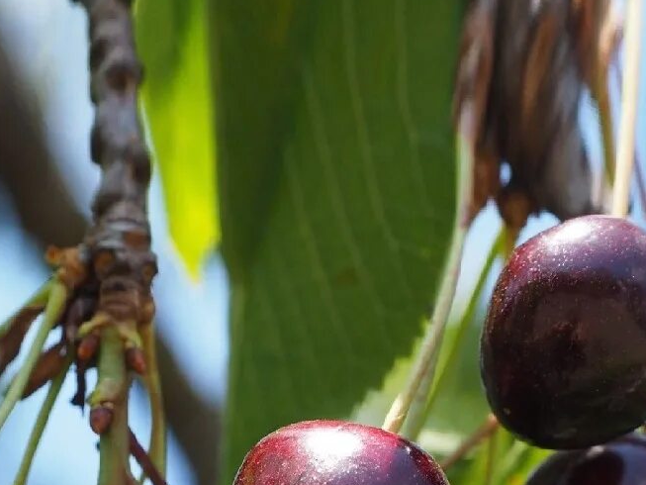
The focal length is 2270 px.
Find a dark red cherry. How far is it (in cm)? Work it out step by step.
Location: (585, 333)
Endpoints: (532, 441), (637, 226)
Size in the image = sqrt((637 - 532)**2 + (441 - 226)**2) = 239 px
Actual size ~ 2.3 cm
Depth = focal length * actual size / size in the image = 2270 * 2.3 / 239 = 21.8 cm
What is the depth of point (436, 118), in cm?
29.6
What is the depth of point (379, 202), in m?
0.302
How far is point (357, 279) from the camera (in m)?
0.306
